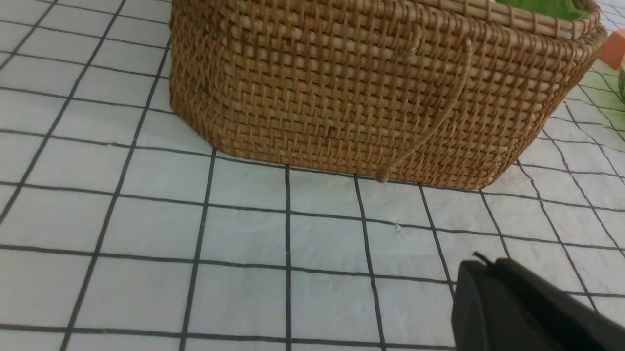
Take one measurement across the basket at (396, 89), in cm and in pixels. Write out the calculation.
Physical span: about 24.8 cm
Edge pixels: (170, 94), (566, 94)
Apparent span = 566 - 170 = 396 px
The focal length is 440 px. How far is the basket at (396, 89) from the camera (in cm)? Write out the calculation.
Distance = focal length * physical span / apparent span = 440 * 24.8 / 396 = 27.6 cm
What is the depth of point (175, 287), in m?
0.213
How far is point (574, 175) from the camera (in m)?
0.367
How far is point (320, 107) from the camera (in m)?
0.257
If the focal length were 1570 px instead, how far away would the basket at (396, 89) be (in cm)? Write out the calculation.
Distance = focal length * physical span / apparent span = 1570 * 24.8 / 396 = 98.3 cm
